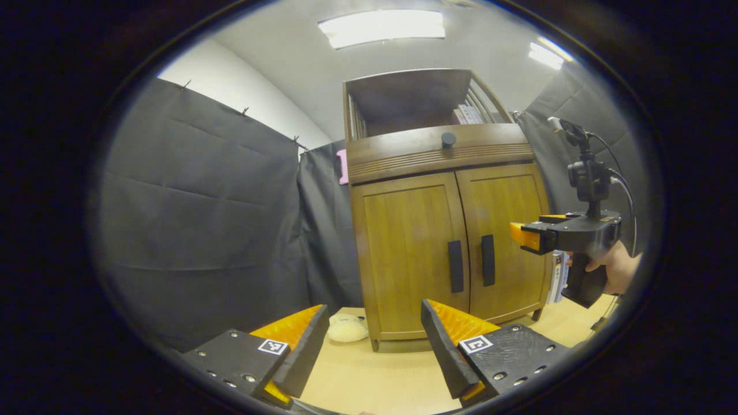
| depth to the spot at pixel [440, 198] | 0.4 m |
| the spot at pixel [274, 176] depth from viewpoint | 1.3 m |
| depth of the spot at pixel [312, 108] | 2.1 m |
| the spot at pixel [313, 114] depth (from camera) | 2.2 m |
